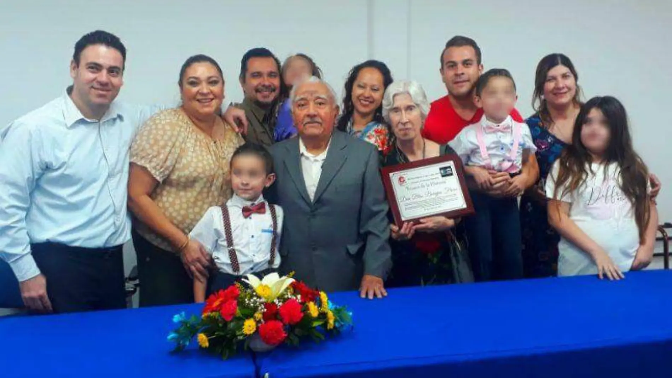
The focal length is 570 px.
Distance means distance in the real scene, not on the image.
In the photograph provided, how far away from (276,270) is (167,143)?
0.78 metres

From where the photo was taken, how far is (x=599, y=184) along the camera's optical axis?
2.82 m

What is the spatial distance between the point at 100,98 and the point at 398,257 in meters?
1.62

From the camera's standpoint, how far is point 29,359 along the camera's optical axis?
1.86 meters

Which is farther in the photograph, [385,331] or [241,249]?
[241,249]

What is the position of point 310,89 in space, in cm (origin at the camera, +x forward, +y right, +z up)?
(266, -12, 47)

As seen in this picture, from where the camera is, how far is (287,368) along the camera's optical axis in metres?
1.74

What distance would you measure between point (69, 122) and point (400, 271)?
1.73 metres

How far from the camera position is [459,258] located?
2.84 m

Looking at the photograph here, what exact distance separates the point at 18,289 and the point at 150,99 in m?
1.54

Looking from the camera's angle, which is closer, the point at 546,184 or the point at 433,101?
the point at 546,184

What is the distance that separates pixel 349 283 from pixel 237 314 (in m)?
0.90

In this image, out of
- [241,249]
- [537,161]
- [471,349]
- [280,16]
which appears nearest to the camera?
[471,349]

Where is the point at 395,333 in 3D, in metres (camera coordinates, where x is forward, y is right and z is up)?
(2.00, 0.21, -0.51)

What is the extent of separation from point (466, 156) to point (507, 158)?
20 cm

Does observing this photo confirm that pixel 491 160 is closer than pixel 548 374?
No

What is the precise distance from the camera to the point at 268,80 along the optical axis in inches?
128

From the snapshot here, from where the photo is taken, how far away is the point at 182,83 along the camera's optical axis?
273cm

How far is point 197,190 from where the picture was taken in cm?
269

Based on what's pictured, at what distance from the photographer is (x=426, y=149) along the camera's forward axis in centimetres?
283

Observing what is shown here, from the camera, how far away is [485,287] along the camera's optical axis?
2.52 meters

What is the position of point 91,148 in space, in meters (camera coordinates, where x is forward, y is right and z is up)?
(2.54, -1.10, 0.18)

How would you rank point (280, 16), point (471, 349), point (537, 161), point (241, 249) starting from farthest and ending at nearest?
point (280, 16) → point (537, 161) → point (241, 249) → point (471, 349)
